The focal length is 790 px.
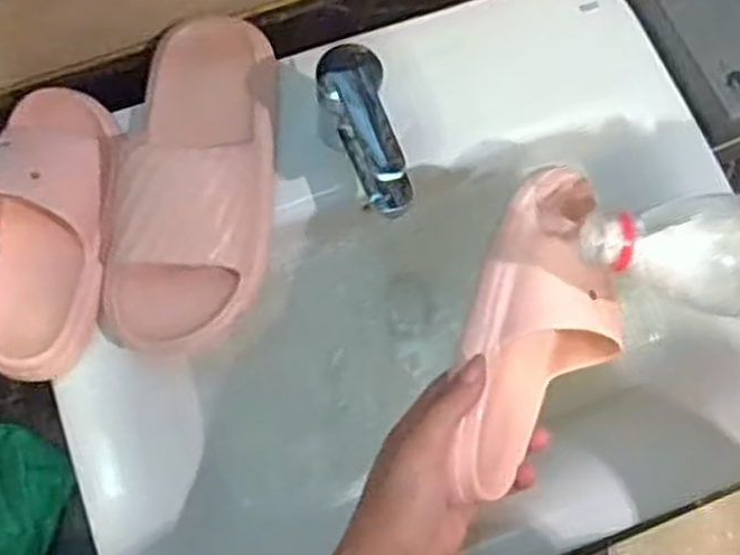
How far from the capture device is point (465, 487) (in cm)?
44.8

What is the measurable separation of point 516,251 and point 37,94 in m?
0.392

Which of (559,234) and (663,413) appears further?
(663,413)

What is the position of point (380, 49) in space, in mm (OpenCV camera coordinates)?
(9, -200, 693)

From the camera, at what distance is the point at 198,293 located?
571 mm

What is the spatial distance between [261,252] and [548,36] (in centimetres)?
31.3

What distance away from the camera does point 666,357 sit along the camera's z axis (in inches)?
24.72

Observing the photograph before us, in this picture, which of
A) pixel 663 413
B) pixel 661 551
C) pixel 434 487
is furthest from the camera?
pixel 661 551

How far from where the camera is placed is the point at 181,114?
0.616 meters

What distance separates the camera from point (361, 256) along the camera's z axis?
65.9 centimetres

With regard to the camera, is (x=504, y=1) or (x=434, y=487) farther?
(x=504, y=1)

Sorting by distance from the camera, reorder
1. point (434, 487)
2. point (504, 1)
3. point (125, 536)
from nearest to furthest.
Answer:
point (434, 487) → point (125, 536) → point (504, 1)

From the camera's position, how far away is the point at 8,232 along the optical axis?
1.935ft

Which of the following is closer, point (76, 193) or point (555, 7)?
point (76, 193)

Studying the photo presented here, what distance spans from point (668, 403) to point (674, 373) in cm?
2.5

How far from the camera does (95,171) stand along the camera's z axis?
23.15 inches

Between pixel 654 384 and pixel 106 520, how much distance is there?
426 millimetres

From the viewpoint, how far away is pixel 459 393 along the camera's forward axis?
439 millimetres

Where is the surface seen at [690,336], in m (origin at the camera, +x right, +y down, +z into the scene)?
(0.256, 0.047, 0.623)

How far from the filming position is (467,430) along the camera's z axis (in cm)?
44.3

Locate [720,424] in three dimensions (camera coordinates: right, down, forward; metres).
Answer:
(0.265, 0.111, 0.588)

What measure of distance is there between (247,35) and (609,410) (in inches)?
16.54

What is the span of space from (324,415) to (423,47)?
329 millimetres
